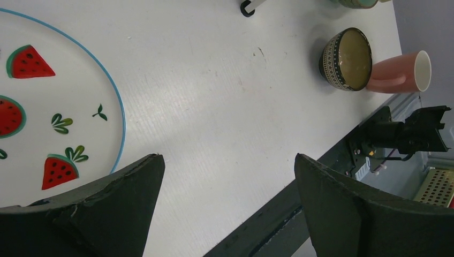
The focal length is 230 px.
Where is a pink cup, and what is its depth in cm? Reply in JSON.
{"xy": [398, 72], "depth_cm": 46.6}
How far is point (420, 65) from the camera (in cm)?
47.0
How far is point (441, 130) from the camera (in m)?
0.432
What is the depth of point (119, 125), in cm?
26.4
